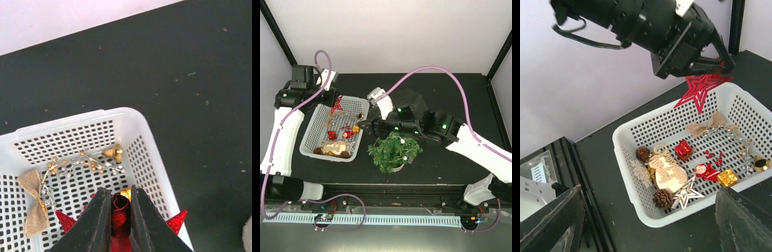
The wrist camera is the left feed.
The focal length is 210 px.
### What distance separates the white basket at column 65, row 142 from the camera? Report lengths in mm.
358 millimetres

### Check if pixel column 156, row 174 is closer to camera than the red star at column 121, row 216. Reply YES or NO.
NO

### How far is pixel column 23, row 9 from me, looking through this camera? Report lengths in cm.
42.1 centimetres

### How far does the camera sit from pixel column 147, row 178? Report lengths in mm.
343 millimetres

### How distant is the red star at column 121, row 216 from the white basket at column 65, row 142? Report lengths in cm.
29.4 centimetres

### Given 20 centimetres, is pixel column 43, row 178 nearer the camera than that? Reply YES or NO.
NO

